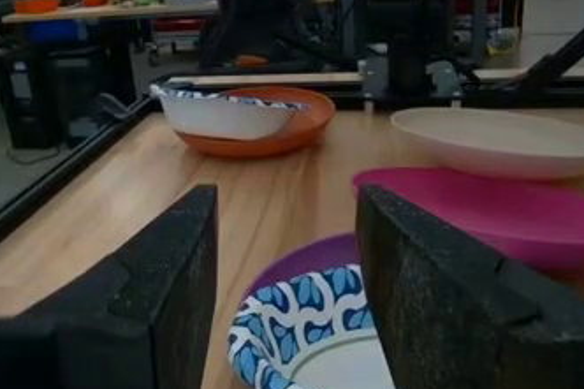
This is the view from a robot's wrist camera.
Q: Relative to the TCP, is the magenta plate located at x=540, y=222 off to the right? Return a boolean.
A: true
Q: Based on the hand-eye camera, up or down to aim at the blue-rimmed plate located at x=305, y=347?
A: down
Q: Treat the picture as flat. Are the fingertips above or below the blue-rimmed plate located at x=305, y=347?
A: above
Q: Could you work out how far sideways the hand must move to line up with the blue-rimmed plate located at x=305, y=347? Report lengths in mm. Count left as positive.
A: -23
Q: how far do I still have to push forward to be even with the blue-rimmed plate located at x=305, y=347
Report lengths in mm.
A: 157
